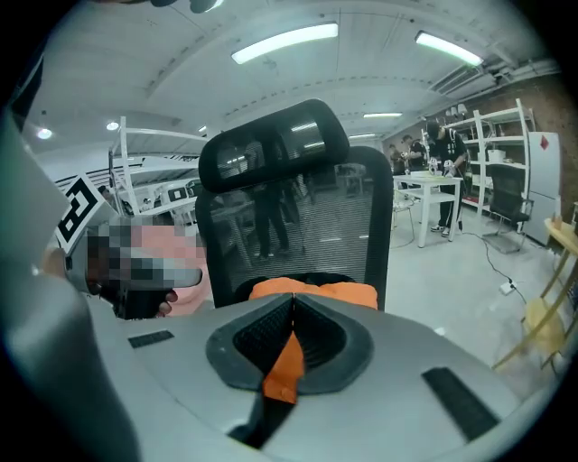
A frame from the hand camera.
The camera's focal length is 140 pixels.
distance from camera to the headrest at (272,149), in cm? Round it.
29 centimeters

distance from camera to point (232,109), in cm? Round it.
244 centimeters

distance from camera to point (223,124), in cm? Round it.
262 centimeters

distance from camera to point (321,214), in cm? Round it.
31 centimeters

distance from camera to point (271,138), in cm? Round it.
29 centimeters

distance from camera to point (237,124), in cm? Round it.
286 centimeters

